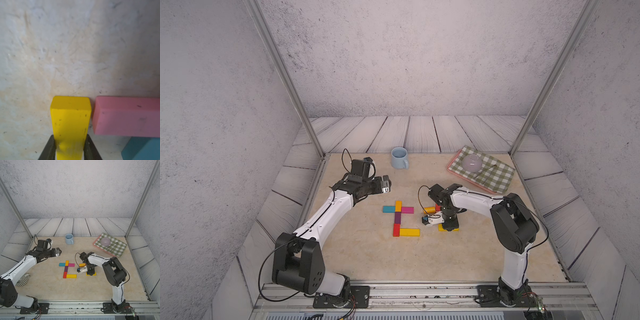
distance camera to the pink block at 135,116: 63 millimetres
the yellow block at 70,117 depth value: 65 millimetres
L/R of the pink block at 135,116 w.r.t. gripper: Right
